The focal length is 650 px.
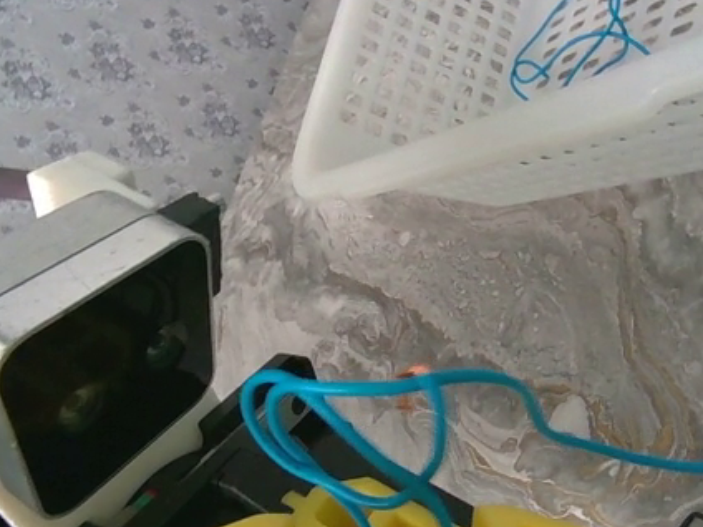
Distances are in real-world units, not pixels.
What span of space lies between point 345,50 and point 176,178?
1.509 feet

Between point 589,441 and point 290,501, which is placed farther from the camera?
point 589,441

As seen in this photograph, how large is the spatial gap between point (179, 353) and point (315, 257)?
1.222 feet

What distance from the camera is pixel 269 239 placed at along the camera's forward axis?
0.589 meters

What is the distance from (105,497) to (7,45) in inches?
25.75

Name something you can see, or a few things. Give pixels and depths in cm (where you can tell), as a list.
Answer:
- blue cable (393, 393)
- white basket (506, 161): 18.7 cm

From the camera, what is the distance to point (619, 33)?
0.295 m

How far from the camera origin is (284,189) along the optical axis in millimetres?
606

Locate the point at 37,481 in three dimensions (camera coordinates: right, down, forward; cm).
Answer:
(-5.3, 3.7, 10.8)

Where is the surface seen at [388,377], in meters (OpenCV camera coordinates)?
(0.022, 0.065, 0.368)

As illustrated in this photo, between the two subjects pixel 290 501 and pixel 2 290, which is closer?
pixel 2 290

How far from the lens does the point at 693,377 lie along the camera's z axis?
0.222 meters

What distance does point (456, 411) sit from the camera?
1.027 feet

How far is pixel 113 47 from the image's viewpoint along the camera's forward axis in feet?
2.309

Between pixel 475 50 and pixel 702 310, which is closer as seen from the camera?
pixel 702 310

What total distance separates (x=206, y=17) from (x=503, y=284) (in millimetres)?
571

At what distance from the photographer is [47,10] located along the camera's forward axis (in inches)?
26.43

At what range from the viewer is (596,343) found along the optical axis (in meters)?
0.261
